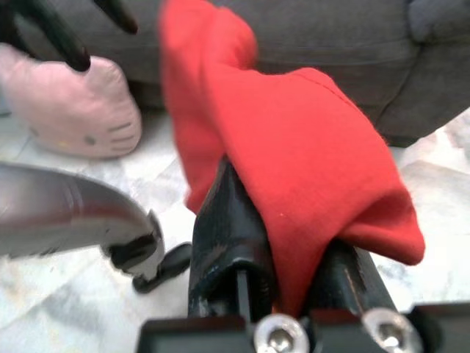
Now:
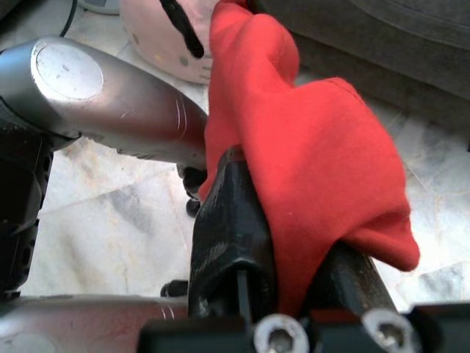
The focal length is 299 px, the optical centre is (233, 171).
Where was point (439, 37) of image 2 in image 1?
[304, 61]
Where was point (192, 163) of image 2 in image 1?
[112, 239]
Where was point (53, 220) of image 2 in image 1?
out of view
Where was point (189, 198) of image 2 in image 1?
[130, 275]
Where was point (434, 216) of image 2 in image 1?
hidden
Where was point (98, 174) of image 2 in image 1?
[23, 286]
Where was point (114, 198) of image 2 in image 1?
[49, 306]
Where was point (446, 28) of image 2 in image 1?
[306, 53]
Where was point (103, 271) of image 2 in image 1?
out of view
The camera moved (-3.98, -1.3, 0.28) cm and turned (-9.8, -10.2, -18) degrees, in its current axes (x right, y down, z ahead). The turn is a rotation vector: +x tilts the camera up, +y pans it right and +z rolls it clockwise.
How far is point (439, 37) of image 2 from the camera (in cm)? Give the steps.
In image 1: (304, 61)
Lens distortion: small
With the camera's turn undone = (304, 61) rotated by (9.8, 10.2, 18) degrees = (416, 30)
Shift in x = 416 - 439 = -23 px
Pixels from centre = 416 - 233 = 183 px
Depth = (focal length × move right - pixels from centre × move ahead) / shift = (299 × (-3.98) - 183 × 0.28) / (-23) = (-1190.02 - 51.24) / (-23) = -1241.26 / (-23) = 54.0 cm
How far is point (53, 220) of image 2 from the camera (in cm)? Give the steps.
In image 1: out of view, so can't triangulate
Depth ≈ 86.1 cm
